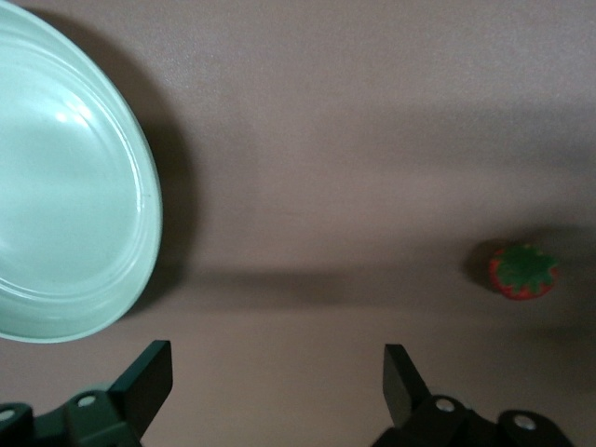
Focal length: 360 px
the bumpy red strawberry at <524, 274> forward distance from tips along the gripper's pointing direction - 3.4cm
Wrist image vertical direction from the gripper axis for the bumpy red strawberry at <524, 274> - up
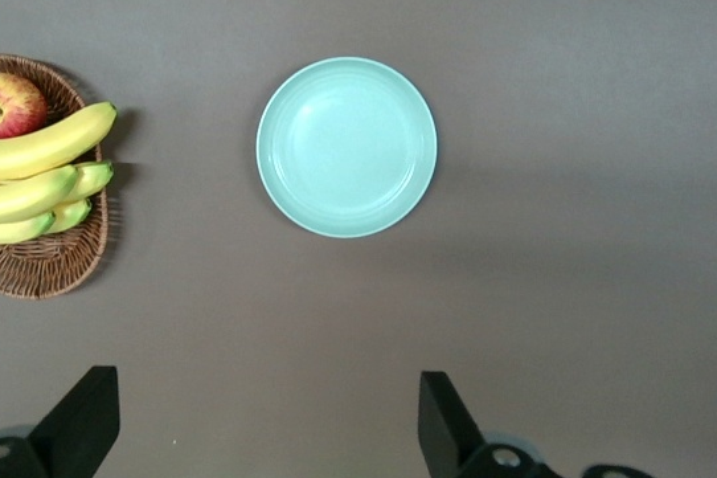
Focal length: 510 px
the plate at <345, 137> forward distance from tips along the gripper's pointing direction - 43.4cm
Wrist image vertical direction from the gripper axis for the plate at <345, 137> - up
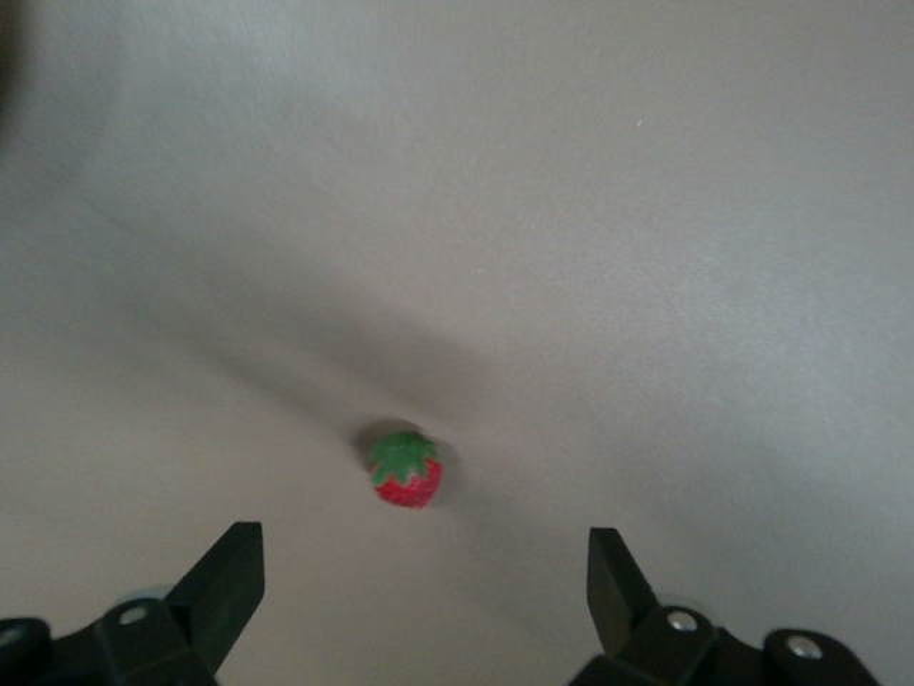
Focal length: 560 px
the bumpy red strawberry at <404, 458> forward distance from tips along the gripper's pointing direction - 7.0cm
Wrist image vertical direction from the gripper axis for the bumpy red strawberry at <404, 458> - up
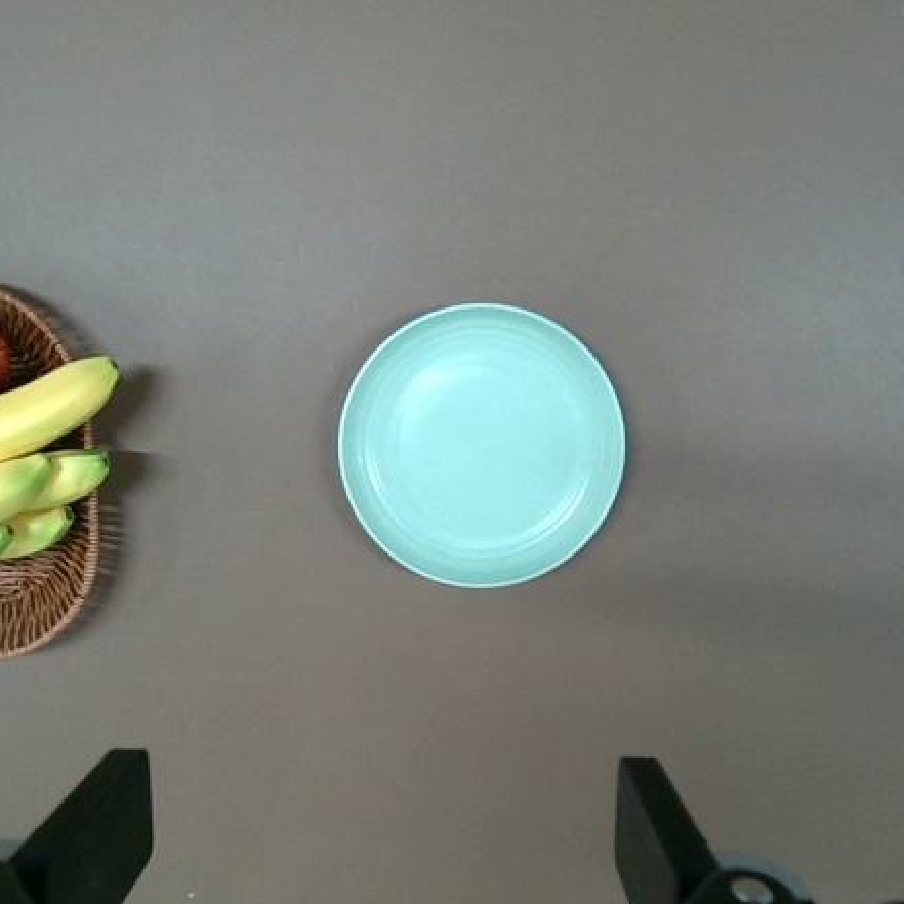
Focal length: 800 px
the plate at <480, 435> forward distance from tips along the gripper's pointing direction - 41.9cm
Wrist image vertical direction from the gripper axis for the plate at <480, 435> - up
